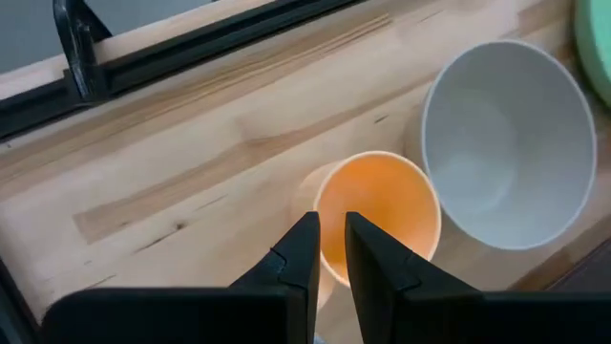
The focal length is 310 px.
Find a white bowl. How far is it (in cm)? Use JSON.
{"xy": [508, 135], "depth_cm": 31.3}
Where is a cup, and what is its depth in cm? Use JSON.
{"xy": [374, 184], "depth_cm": 22.6}
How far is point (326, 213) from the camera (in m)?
0.248
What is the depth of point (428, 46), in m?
0.309
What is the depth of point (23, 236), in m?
0.226
